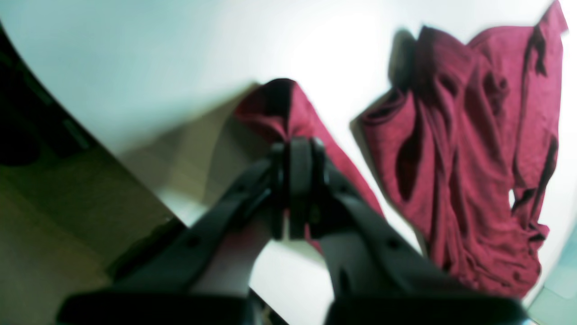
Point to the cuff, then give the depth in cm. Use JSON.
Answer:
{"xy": [284, 106], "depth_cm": 13.4}

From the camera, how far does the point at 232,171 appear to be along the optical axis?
161mm

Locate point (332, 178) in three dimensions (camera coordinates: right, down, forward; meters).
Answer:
(0.015, 0.005, 0.093)

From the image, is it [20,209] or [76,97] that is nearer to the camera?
[76,97]

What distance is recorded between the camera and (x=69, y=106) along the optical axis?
0.116 metres

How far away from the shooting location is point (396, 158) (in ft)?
0.691

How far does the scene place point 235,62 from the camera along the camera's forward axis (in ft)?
0.464

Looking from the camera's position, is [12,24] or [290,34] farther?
[290,34]

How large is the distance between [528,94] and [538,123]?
2.66 inches

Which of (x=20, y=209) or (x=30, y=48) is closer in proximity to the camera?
(x=30, y=48)

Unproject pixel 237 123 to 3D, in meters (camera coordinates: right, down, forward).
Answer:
(-0.034, -0.025, 0.152)

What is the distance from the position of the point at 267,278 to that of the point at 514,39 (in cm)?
33.0

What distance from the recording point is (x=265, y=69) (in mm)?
150

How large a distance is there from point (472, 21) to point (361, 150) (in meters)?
0.153

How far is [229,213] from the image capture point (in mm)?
76

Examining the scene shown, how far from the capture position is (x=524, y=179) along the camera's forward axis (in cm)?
34.3

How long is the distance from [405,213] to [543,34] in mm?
249

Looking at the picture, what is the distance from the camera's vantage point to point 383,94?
194 mm
